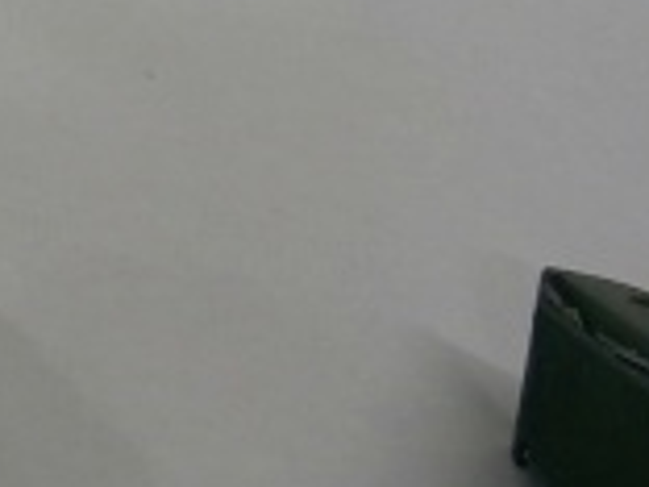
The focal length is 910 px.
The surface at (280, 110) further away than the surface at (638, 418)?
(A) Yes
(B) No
A
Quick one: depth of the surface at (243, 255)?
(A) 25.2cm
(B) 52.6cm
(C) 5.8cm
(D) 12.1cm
D
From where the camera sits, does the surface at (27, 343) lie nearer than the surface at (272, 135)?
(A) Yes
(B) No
A
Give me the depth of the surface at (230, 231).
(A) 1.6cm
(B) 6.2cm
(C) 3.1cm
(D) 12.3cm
D
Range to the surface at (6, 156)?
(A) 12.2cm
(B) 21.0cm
A
